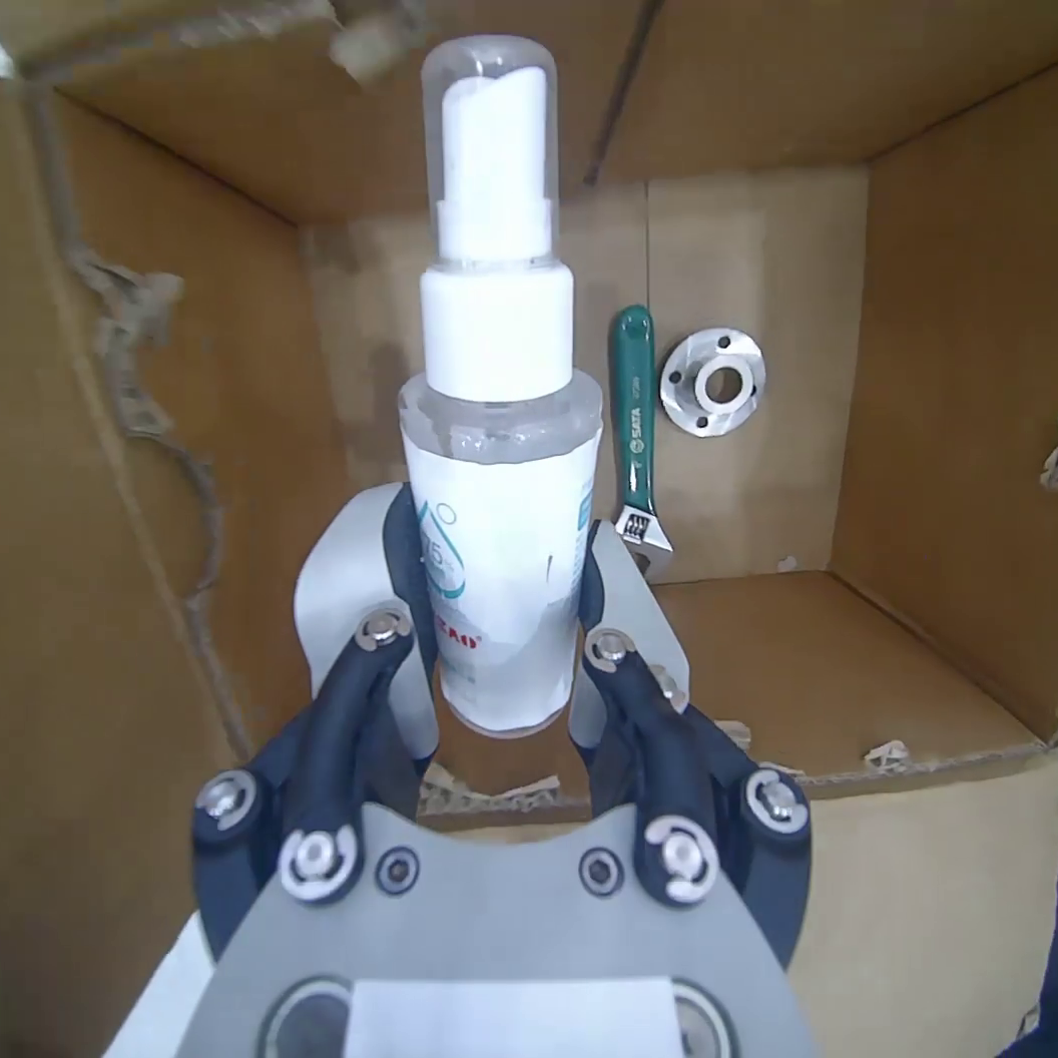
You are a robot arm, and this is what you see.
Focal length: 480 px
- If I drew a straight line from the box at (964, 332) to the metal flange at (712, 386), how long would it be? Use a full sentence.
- The actual distance between the box and the metal flange is close to 10.7 centimetres.
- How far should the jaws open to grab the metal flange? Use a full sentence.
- The metal flange measures 5.7 centimetres across.
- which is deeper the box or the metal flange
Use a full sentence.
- Comparing the metal flange and the box, the more distant object is the metal flange.
